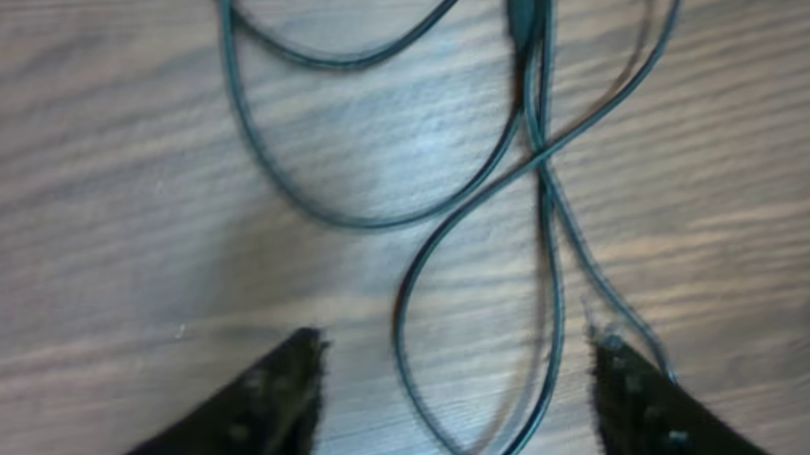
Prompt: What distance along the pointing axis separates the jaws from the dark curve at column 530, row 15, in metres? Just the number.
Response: 0.183

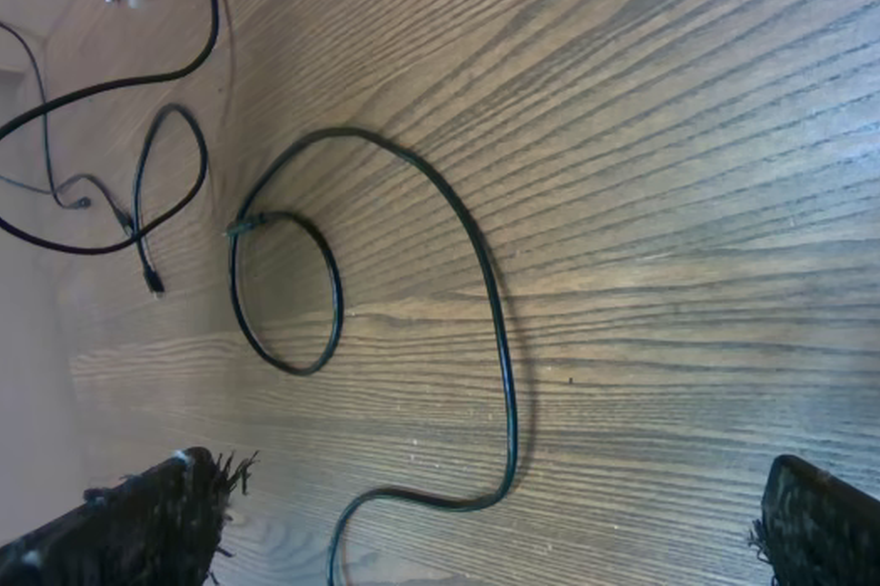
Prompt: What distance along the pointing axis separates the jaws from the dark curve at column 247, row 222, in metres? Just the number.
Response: 0.311

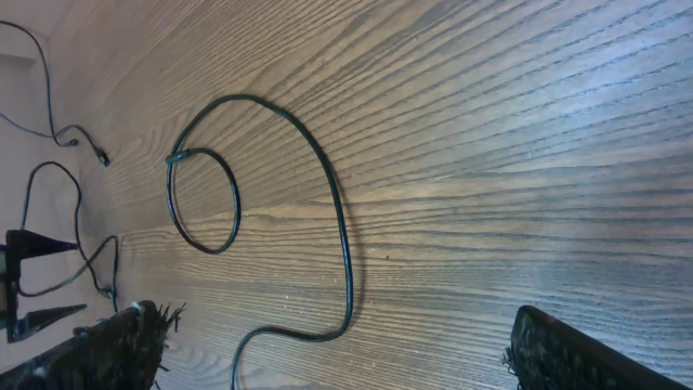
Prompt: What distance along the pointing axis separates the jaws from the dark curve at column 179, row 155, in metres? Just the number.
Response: 0.309

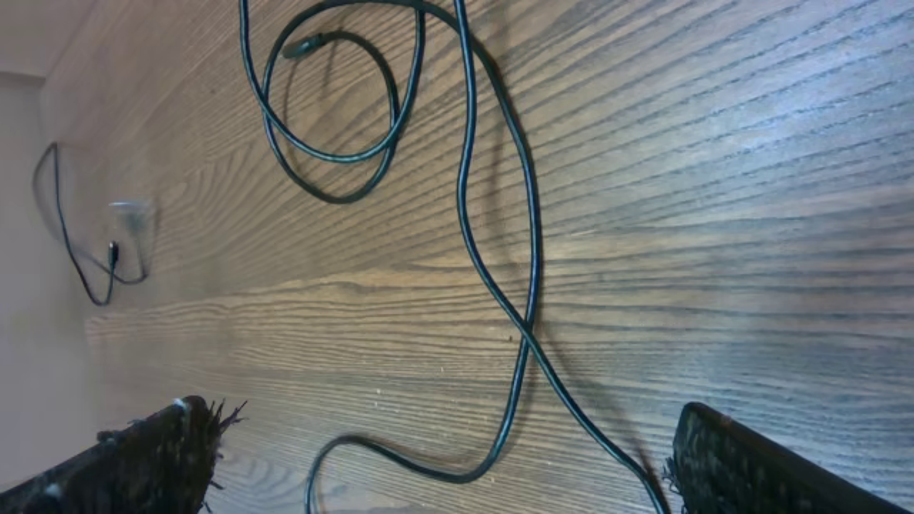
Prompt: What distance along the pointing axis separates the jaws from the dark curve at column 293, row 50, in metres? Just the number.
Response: 0.289

